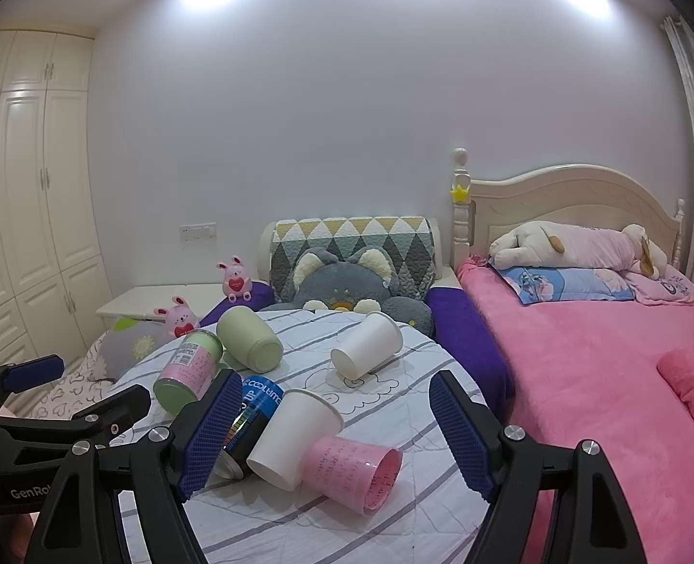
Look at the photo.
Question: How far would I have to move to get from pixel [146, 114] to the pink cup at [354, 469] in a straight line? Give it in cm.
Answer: Approximately 186.2 cm.

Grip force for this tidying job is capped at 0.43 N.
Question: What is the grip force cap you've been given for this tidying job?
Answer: 0.43 N

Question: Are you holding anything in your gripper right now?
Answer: No, the jaws are open and nothing is held between them.

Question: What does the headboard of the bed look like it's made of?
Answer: It looks like painted wood.

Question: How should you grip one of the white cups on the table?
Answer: Close on it gently, since a thin cup like that can be crushed easily.

